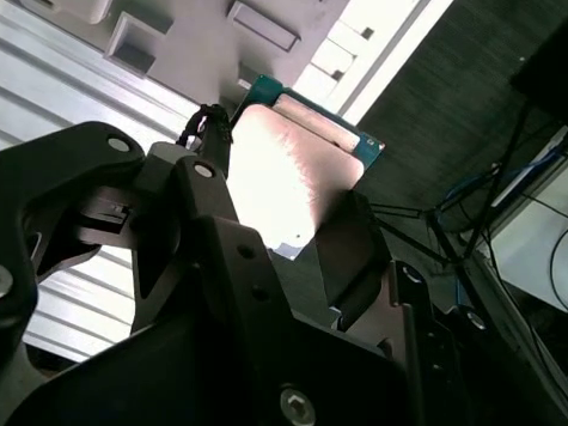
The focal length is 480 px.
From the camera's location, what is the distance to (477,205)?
1429 millimetres

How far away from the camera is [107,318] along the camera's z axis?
21.07 inches

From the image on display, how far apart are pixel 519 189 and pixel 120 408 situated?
4.525ft

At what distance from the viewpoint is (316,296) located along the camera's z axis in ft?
5.490

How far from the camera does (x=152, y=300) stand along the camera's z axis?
3.86 inches

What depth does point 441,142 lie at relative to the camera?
137.6 cm

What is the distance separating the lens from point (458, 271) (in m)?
1.147

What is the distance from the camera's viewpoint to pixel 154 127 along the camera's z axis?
1.347 feet

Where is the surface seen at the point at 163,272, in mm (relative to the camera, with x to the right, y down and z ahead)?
(-28, 13, 106)

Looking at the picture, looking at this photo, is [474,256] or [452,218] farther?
[452,218]

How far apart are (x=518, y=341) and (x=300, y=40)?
1047 millimetres

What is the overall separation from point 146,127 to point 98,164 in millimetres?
332

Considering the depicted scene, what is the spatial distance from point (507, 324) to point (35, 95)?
3.789 feet

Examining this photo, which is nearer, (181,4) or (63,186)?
(63,186)

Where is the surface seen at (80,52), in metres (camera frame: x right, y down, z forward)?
(-0.165, -0.130, 0.370)

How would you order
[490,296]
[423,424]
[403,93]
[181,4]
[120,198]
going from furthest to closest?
[403,93]
[490,296]
[181,4]
[120,198]
[423,424]

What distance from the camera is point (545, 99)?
46.33 inches

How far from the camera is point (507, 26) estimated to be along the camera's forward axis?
1.202 meters

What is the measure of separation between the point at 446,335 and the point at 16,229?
85 mm

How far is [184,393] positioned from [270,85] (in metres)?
0.095

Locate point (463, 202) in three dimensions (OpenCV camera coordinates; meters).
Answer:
(0.523, -0.030, 1.423)

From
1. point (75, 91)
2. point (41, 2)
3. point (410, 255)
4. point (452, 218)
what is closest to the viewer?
point (41, 2)
